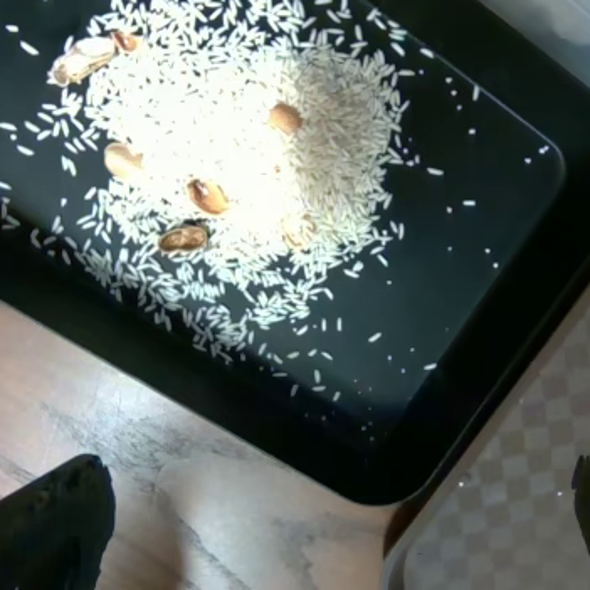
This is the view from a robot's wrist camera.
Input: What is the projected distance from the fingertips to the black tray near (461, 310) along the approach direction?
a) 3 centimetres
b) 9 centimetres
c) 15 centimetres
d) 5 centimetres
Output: c)
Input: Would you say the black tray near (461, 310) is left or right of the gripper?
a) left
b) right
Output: b)
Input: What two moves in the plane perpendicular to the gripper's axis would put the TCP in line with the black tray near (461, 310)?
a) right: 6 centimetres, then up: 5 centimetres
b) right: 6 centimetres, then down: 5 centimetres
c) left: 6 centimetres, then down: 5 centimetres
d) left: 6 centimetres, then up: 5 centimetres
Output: b)
